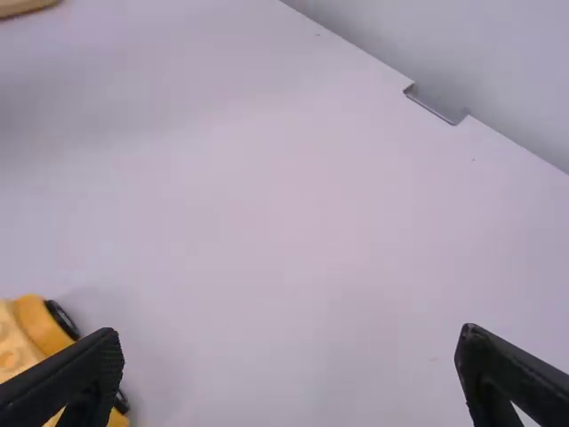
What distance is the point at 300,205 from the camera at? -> 10.4 in
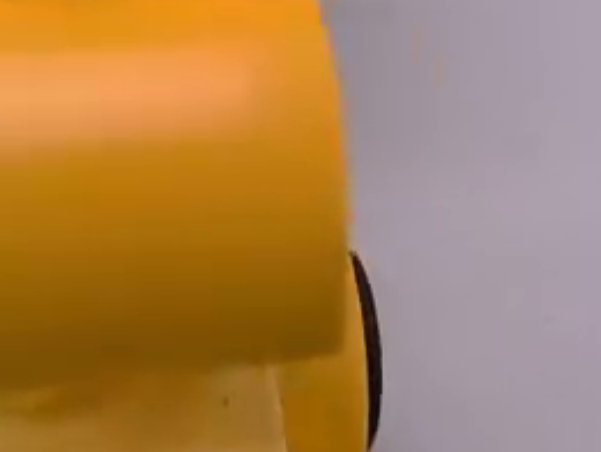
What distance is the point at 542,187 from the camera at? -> 6.2 in
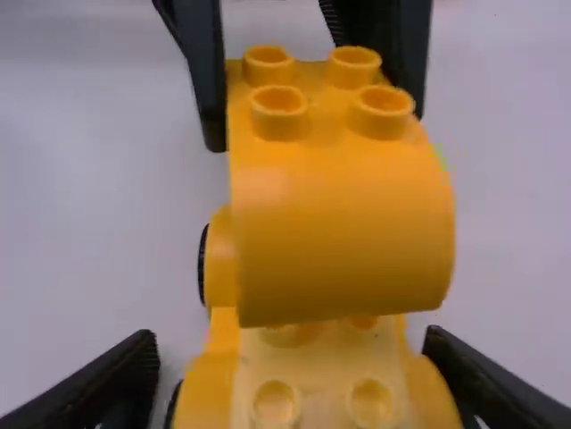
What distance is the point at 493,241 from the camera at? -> 5.5 in
